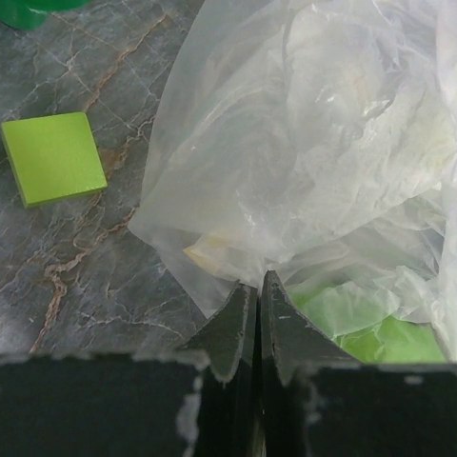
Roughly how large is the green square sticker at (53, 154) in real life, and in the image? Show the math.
Real size ≈ 2.5 cm
Endpoints: (45, 117), (63, 197)
Size in pixels = √((63 - 45)² + (197 - 117)²) = 82 px
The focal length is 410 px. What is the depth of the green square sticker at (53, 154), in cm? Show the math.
Depth = focal length · real size / size in pixels = 410 · 2.5 / 82 = 12.5 cm
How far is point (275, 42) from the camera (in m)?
0.192
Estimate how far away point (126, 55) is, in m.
0.162
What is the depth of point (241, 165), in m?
0.180
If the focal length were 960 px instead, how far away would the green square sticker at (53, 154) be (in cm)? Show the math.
Depth = focal length · real size / size in pixels = 960 · 2.5 / 82 = 29.3 cm
